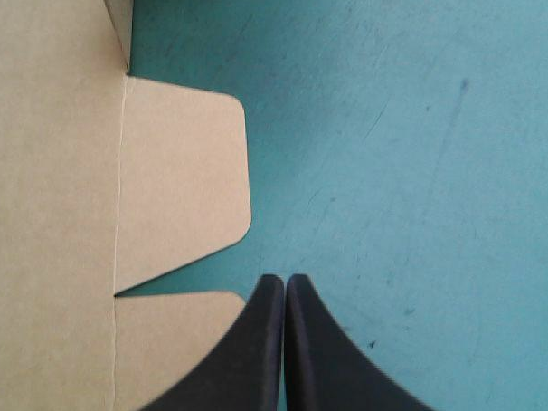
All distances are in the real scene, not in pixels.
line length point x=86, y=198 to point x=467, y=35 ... 13.2 in
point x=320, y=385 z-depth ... 2.8 in
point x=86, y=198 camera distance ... 13.5 in
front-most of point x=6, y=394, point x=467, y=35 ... Point x=6, y=394
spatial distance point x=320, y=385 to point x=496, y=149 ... 12.5 in
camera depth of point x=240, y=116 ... 14.2 in
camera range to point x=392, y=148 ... 13.5 in
